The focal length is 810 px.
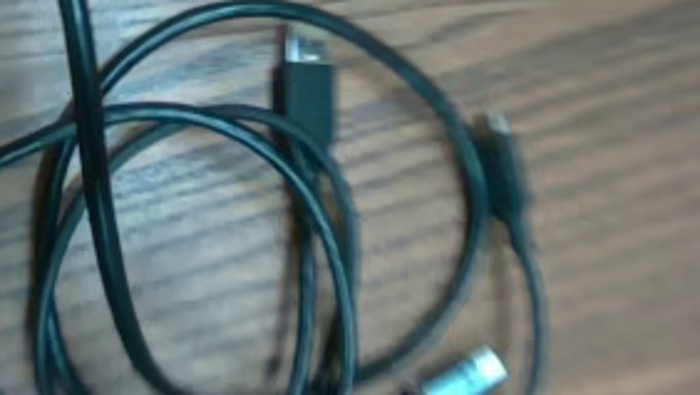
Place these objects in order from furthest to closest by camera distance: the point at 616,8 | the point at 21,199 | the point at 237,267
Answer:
the point at 616,8 → the point at 237,267 → the point at 21,199

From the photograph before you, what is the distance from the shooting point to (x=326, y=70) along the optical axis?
22.8 centimetres

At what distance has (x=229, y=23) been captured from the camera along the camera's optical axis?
0.219 meters

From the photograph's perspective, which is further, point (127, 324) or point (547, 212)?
point (547, 212)

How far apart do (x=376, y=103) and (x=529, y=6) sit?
59 millimetres

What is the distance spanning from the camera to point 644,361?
0.920ft

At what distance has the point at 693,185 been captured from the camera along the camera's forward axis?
286 mm

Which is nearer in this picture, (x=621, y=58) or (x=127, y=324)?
(x=127, y=324)

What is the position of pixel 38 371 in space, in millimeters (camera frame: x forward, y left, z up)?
(196, 79, -45)

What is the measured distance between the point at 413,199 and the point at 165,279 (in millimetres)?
77

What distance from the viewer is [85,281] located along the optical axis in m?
0.204

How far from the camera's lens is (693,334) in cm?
28.8

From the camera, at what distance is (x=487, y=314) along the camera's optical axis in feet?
0.839

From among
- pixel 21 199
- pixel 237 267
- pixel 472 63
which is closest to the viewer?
pixel 21 199

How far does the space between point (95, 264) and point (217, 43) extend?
68 mm

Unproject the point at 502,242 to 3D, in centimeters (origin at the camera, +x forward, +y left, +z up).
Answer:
(25.7, -4.4, -1.4)

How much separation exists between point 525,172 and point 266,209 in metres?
0.084

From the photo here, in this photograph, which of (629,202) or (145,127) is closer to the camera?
(145,127)

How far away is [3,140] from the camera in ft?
0.638

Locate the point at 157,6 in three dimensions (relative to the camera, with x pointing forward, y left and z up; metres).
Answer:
(0.210, 0.052, 0.051)

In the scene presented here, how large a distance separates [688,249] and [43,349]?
0.208 metres

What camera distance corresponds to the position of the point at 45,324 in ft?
0.638

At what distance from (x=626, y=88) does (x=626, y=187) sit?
3.1 centimetres
